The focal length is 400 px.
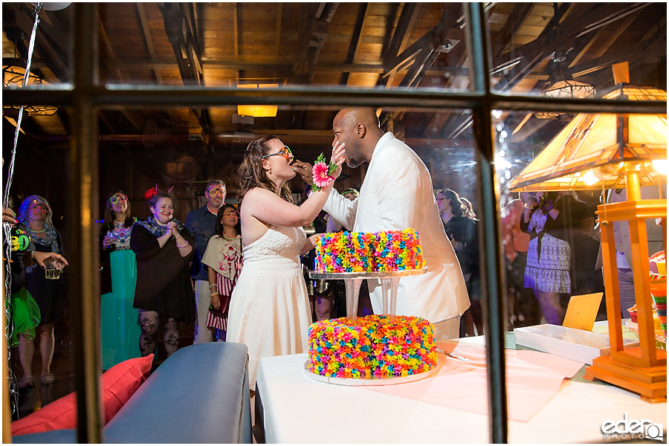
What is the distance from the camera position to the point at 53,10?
225 centimetres

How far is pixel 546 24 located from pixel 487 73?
112 inches

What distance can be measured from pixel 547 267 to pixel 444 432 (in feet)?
10.5

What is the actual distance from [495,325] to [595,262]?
3584 millimetres

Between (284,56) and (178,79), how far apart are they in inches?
29.1

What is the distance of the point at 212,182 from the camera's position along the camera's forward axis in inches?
126

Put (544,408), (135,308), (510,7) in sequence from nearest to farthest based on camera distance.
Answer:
(544,408) → (510,7) → (135,308)

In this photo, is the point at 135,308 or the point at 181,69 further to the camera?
the point at 135,308

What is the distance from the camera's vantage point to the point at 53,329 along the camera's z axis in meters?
2.75

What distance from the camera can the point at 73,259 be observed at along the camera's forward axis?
29 centimetres

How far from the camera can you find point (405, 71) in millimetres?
2912

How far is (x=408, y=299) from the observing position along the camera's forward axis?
151 cm

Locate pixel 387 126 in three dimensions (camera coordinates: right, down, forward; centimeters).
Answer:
(48, -86, 359)

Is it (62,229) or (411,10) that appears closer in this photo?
(411,10)

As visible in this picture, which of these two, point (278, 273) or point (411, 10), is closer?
point (278, 273)

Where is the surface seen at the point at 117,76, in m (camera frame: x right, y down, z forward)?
(-1.18, -0.80, 2.18)

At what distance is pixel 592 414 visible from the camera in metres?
0.62

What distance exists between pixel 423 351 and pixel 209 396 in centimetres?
51

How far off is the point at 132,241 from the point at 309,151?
4.88 ft

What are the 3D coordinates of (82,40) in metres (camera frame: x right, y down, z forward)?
(-0.20, -0.15, 0.32)

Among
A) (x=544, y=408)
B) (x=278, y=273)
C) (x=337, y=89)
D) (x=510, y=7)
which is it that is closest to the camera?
(x=337, y=89)

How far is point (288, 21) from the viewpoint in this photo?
2650 mm

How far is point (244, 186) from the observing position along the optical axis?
2.34 m
